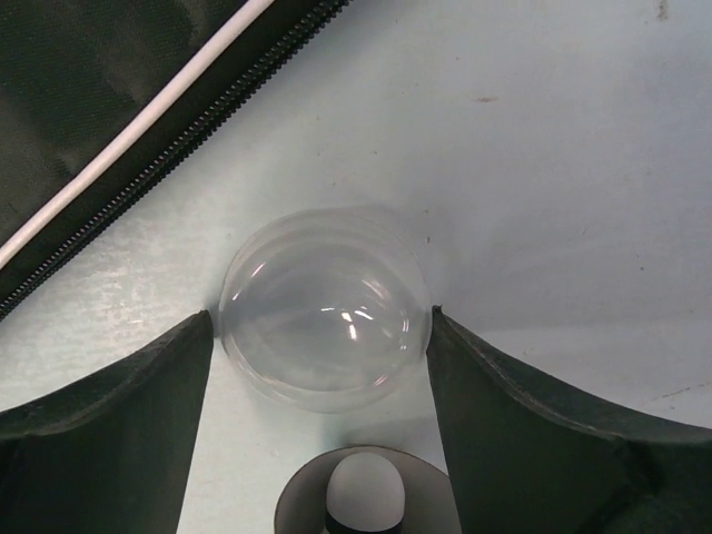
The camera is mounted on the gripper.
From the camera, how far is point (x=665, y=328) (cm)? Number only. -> 16.0
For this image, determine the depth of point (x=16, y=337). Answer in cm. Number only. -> 14.7
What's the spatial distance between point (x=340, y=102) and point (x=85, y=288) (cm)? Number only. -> 9.5
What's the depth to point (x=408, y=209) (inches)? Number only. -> 5.4
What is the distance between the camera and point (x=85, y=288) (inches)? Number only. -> 5.6
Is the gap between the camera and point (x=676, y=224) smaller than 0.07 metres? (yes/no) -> no
